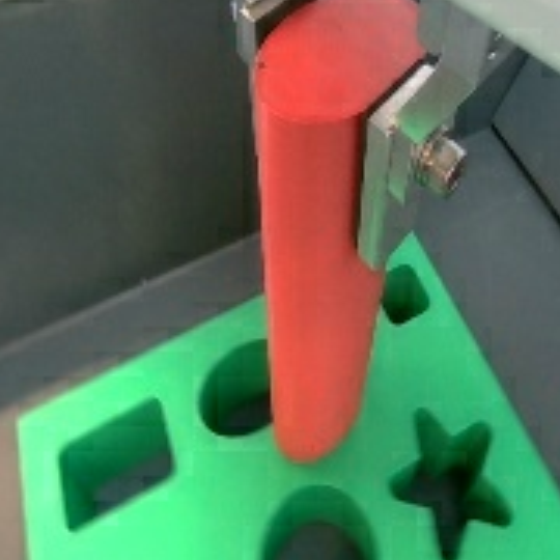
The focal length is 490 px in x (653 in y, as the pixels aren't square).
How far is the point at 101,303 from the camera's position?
0.34 meters

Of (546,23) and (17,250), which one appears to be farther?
(17,250)

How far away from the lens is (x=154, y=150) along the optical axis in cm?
30.7

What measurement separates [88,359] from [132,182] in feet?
0.30

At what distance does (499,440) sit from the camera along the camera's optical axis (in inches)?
9.11

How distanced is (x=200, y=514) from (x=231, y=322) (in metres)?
0.08

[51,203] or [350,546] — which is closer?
[350,546]

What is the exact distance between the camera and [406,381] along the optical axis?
9.77 inches

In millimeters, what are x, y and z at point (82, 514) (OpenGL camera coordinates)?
(-100, -90, -253)

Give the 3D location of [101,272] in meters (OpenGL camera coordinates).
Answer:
(-0.118, 0.004, -0.329)

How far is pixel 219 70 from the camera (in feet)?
0.98

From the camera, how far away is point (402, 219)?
132mm

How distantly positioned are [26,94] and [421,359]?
9.34 inches

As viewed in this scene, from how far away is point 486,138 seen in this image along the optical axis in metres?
0.39

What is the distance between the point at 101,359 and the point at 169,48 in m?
0.15

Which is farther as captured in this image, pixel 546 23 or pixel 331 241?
pixel 331 241

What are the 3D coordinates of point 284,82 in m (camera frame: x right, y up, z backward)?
(0.001, 0.036, -0.119)

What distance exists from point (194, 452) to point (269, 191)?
0.453 ft

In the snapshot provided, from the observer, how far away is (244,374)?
10.96 inches

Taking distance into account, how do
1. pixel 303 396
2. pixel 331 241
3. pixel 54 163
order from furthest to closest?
pixel 54 163 → pixel 303 396 → pixel 331 241

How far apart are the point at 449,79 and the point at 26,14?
9.04 inches

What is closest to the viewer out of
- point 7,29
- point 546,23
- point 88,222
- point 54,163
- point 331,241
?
point 546,23

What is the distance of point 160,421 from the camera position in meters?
0.27
